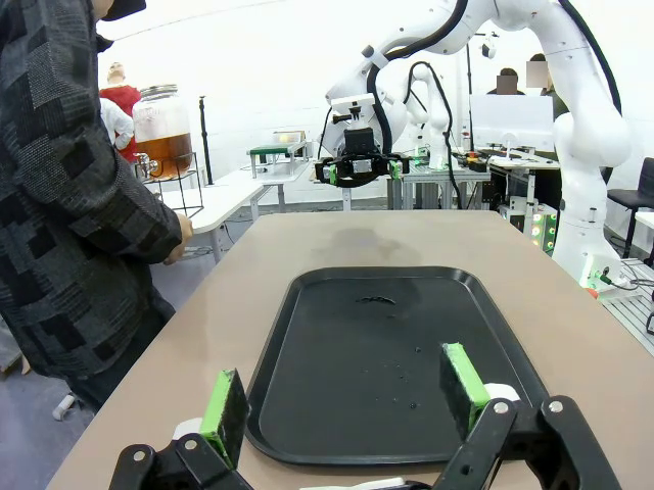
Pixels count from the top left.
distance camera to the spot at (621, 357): 30.9 cm.
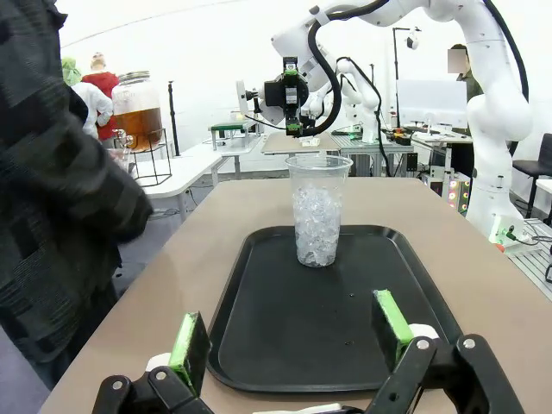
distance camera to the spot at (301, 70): 68.8 cm.
